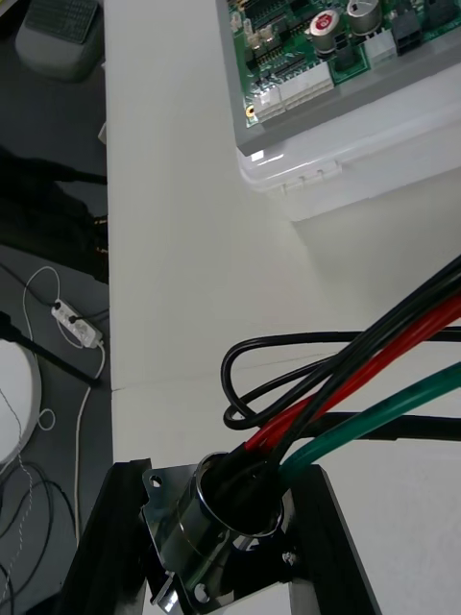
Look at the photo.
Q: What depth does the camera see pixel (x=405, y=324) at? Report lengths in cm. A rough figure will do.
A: Somewhere near 7 cm.
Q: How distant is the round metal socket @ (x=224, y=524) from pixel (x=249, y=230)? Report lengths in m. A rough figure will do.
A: Around 0.36 m, point to point.
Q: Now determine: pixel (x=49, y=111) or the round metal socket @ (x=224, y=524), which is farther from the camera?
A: I think pixel (x=49, y=111).
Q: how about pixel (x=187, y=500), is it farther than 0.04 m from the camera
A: Yes
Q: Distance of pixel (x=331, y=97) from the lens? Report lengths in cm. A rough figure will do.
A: 23 cm or so.
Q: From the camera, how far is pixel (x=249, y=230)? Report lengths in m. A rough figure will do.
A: Roughly 0.41 m.
